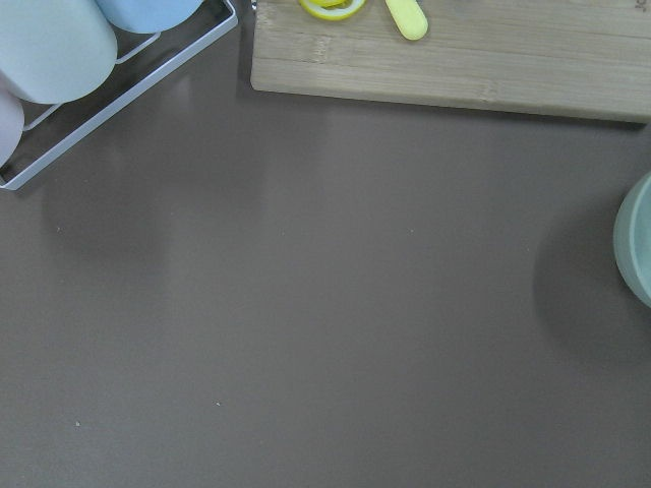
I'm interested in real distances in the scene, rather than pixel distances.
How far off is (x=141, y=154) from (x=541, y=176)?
32.1cm

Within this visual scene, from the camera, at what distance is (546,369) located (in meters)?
0.38

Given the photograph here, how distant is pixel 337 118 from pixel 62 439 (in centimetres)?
33.1

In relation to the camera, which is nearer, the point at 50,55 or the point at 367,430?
the point at 50,55

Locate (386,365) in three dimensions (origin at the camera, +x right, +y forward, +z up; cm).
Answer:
(4.8, 37.6, -9.4)

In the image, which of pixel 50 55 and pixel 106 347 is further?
pixel 106 347

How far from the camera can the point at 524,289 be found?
381 millimetres

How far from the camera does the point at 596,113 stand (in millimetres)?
377

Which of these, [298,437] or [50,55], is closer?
[50,55]

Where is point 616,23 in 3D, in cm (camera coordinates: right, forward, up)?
(23.2, 37.5, 17.8)

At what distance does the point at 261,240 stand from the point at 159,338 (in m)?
0.11

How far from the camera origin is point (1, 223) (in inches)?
14.52

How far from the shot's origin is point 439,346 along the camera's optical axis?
14.86 inches

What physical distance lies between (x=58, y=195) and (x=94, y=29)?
0.15 meters

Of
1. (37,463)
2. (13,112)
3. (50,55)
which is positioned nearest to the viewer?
(50,55)

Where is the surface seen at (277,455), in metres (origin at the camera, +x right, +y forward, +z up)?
(-0.038, 0.370, -0.164)

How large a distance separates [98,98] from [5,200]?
0.11 meters

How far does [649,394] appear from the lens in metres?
0.38

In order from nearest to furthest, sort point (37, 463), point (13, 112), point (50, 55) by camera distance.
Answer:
point (50, 55) → point (13, 112) → point (37, 463)

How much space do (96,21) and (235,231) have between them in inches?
6.60

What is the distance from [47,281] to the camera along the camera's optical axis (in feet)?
1.21

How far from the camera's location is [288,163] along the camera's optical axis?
0.38 meters

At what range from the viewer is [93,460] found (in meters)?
0.36
